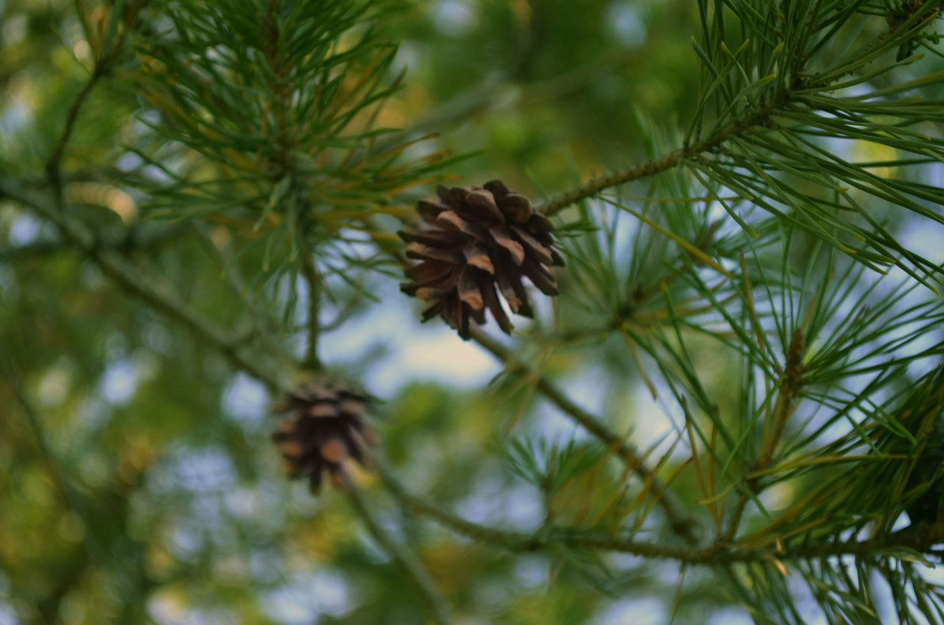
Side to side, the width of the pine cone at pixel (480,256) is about 5 centimetres.
